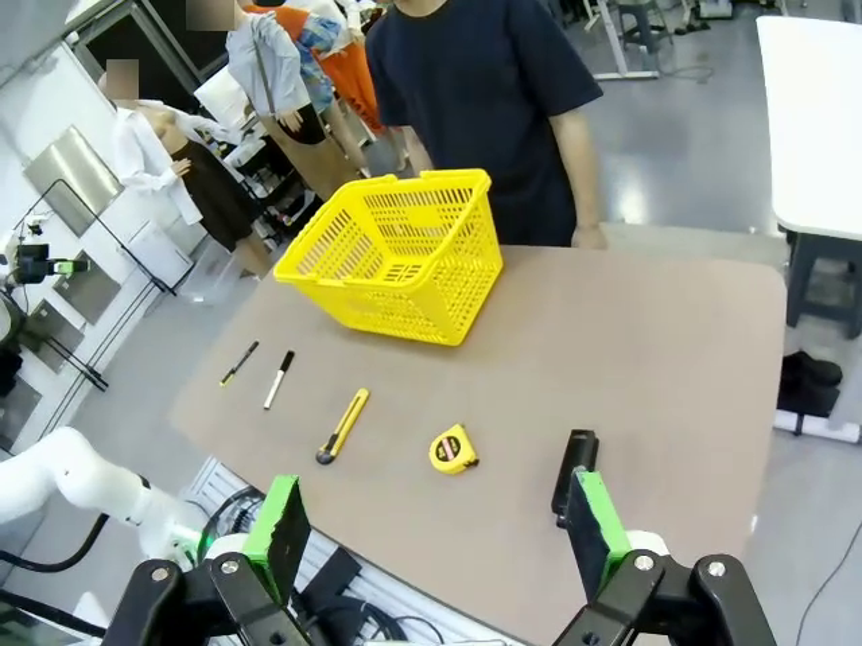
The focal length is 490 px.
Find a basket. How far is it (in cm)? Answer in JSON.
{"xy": [399, 256], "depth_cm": 99.9}
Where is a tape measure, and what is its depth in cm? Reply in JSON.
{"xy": [453, 454], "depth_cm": 64.7}
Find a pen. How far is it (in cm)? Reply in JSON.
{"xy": [288, 357], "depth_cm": 98.5}
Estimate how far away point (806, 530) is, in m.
1.014
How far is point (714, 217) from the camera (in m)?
1.871
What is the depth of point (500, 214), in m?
1.001
